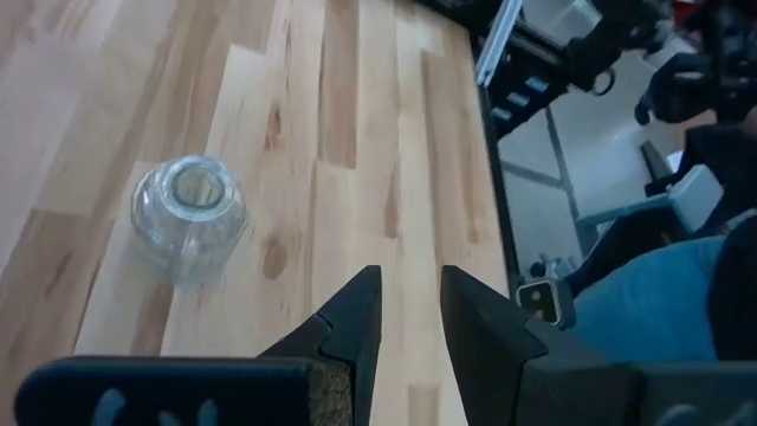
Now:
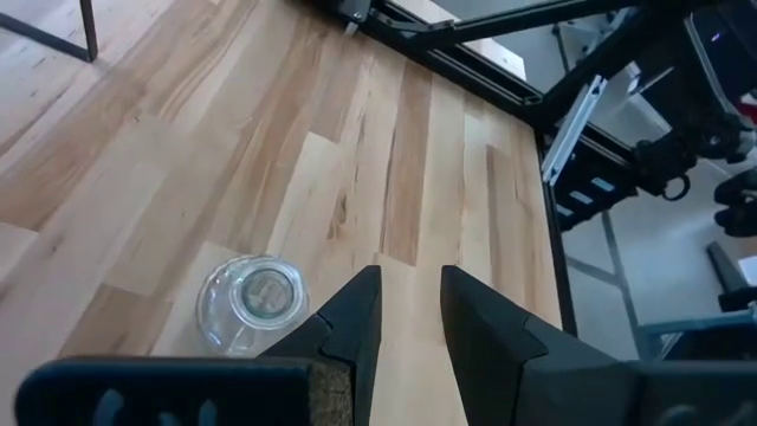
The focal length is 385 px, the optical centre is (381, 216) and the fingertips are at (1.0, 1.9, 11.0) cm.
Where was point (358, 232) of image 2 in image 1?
[295, 141]
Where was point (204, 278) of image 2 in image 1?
[135, 185]
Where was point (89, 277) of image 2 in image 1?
[18, 206]
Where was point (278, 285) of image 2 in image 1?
[208, 181]
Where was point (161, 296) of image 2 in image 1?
[101, 215]
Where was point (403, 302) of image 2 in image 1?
[346, 203]
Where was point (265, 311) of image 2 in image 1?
[199, 204]
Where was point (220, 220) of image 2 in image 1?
[149, 139]
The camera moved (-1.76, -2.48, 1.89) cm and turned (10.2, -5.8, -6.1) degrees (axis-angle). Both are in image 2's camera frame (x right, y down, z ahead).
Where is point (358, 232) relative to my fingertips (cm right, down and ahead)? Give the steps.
In image 1: (295, 141)
Lens distortion: small
Corrected for the turn = (295, 141) rotated by (-10.2, 5.8, 6.1) degrees = (341, 205)
Disparity in y = 205 - 232 = -27 px
Pixels from centre = 205 - 216 = -11 px
Depth = (focal length * move down - pixels from centre * move ahead) / disparity = (385 * (-2.48) - (-11) * 1.89) / (-27) = (-954.8 - (-20.79)) / (-27) = -934.01 / (-27) = 34.6 cm
Right of the camera = (x - centre x) * depth / focal length = (358 - 381) * 34.6 / 385 = -2.1 cm
Down from the camera = (y - centre y) * depth / focal length = (232 - 216) * 34.6 / 385 = 1.4 cm
Offset = (right, down, depth) - fingertips = (-2.1, 1.4, 34.6) - (1.0, 1.9, 11.0) = (-3.1, -0.5, 23.6) cm
Between the fingers? no
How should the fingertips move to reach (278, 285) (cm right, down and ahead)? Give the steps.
In image 1: (208, 181)
Lens distortion: small
Corrected for the turn = (208, 181) rotated by (-10.2, 5.8, 6.1) degrees = (254, 234)
Disparity in y = 234 - 285 = -51 px
Pixels from centre = 234 - 216 = 18 px
Depth = (focal length * move down - pixels from centre * move ahead) / disparity = (385 * (-2.48) - 18 * 1.89) / (-51) = (-954.8 - 34.02) / (-51) = -988.82 / (-51) = 19.4 cm
Right of the camera = (x - centre x) * depth / focal length = (278 - 381) * 19.4 / 385 = -5.2 cm
Down from the camera = (y - centre y) * depth / focal length = (285 - 216) * 19.4 / 385 = 3.5 cm
Offset = (right, down, depth) - fingertips = (-5.2, 3.5, 19.4) - (1.0, 1.9, 11.0) = (-6.2, 1.6, 8.4) cm
Between the fingers? no
